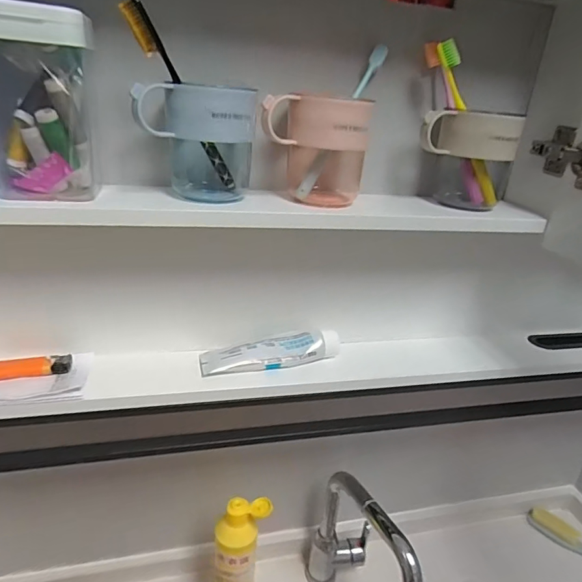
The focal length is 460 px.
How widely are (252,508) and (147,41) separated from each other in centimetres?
50.1

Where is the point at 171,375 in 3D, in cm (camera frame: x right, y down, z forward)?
(-13.3, 9.5, 51.3)

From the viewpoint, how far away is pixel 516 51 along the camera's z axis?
21.10 inches

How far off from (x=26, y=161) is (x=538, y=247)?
1.714ft

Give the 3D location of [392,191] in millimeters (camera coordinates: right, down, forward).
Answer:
(122, -119, 549)

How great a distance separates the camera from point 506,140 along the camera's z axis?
0.471 m

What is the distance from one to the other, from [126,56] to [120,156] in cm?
9.2

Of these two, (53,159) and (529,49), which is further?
(529,49)

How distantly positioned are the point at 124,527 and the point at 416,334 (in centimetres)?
65.6

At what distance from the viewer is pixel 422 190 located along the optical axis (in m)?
0.547

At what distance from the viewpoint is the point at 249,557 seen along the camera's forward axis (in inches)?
22.42

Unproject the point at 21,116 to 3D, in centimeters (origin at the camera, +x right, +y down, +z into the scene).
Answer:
(-21.9, -14.2, 37.4)

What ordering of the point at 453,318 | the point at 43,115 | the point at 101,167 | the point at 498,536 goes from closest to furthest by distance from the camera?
the point at 43,115, the point at 101,167, the point at 453,318, the point at 498,536

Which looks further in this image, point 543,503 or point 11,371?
point 543,503

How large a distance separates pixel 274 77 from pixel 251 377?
0.369 m

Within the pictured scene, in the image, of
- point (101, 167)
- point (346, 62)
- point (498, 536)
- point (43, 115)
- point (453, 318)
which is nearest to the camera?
point (43, 115)

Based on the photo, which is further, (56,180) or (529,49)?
(529,49)

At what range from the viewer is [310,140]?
46.2 centimetres

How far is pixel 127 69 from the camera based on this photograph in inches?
17.06

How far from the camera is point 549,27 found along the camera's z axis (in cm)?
53.3

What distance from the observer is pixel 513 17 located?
515 mm

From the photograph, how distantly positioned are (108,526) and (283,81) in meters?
0.835

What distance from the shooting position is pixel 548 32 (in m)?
0.532
